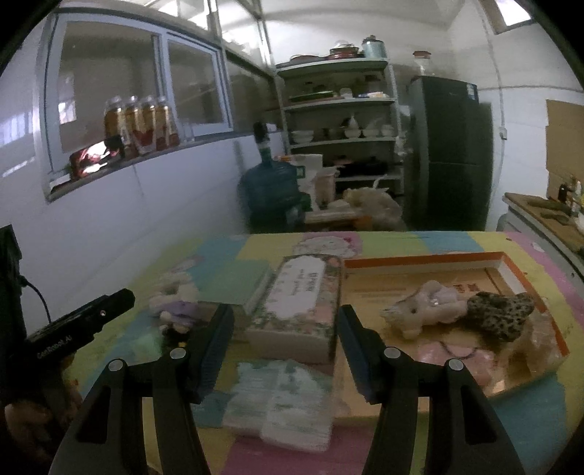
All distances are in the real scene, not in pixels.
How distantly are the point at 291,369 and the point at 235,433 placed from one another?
89 millimetres

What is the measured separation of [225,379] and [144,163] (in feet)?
1.813

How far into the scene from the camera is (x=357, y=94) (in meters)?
1.650

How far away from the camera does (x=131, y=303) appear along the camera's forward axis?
0.157m

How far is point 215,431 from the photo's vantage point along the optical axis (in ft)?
0.512

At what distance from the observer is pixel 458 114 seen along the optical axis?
1119 mm

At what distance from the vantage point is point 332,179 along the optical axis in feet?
4.596

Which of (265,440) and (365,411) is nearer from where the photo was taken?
(265,440)

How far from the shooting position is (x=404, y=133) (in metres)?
1.553

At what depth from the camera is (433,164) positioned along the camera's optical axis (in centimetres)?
140.8

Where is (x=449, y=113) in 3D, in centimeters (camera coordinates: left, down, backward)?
(-123.8, -104.4, -114.6)

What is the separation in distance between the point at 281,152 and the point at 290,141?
0.638 feet

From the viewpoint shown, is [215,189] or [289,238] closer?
[289,238]

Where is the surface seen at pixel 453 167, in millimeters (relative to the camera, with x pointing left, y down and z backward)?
(-1344, -665, -1360)

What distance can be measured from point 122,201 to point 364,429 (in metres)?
0.600

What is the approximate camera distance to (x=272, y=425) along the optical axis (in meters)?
0.128

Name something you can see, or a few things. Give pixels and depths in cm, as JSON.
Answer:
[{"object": "floral box", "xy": [303, 296], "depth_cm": 23.1}, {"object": "orange-rimmed tray", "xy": [420, 261], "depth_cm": 29.3}]

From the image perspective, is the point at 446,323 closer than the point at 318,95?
Yes
